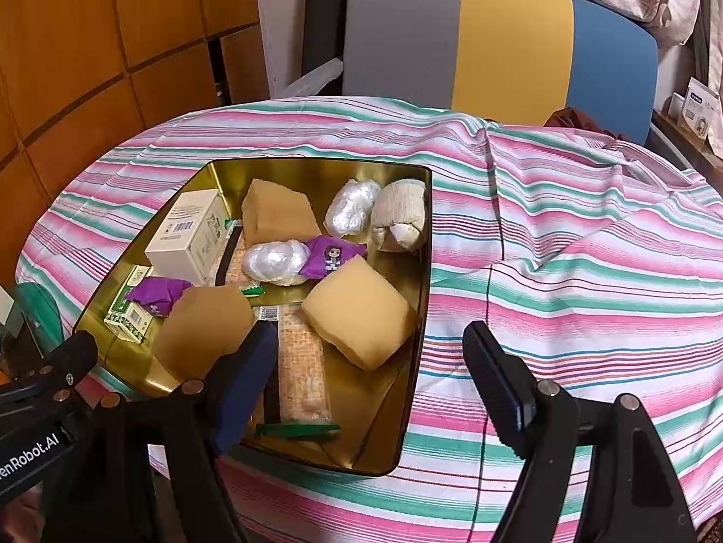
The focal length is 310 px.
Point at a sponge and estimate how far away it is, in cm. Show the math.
Pixel: (355, 309)
Endpoints: (324, 279), (396, 351)
Span in pixels = sqrt((396 - 324)**2 + (351 - 279)**2) = 102 px
Physical span ~ 6.4 cm
Depth = focal length * physical span / span in pixels = 310 * 6.4 / 102 = 19.5 cm
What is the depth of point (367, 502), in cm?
13.6
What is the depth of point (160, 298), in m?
0.197
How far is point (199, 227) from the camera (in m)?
0.249
